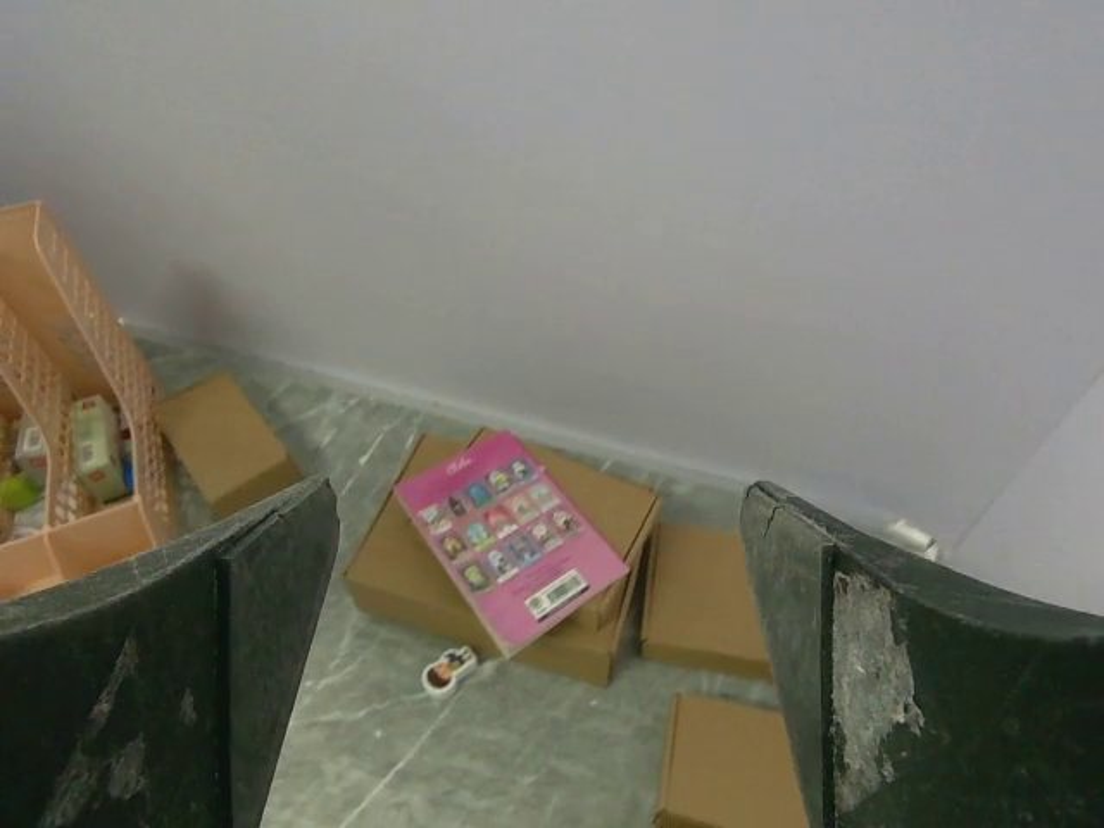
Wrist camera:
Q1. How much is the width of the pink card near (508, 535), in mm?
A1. 127mm

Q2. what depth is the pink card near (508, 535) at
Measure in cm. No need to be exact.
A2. 61cm

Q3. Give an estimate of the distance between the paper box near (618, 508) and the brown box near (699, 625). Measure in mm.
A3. 130mm

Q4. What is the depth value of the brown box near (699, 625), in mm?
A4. 621mm

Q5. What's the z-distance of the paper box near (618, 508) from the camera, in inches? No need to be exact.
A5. 25in

